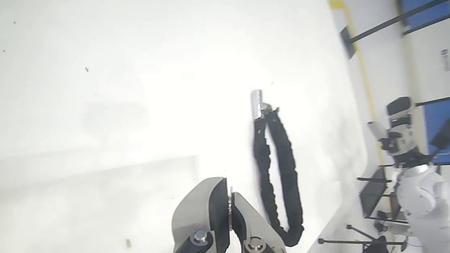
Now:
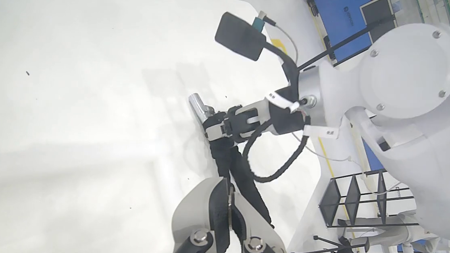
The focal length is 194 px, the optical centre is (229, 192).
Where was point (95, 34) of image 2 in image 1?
[147, 23]
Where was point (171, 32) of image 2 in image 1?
[222, 13]
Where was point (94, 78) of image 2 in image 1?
[145, 72]
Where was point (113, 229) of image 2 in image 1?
[157, 216]
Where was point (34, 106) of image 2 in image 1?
[94, 103]
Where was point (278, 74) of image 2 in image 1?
[335, 52]
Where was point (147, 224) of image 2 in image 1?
hidden
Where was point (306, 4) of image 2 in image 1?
out of view
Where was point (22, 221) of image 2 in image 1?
[87, 206]
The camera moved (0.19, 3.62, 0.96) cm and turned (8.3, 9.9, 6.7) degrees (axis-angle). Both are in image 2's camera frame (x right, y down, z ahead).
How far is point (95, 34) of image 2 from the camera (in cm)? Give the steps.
In image 1: (147, 23)
Lens distortion: too large to triangulate
Depth by eye ≈ 23.2 cm
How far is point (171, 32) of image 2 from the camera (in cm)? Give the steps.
In image 1: (222, 13)
Lens distortion: too large to triangulate
Depth by eye ≈ 32.1 cm
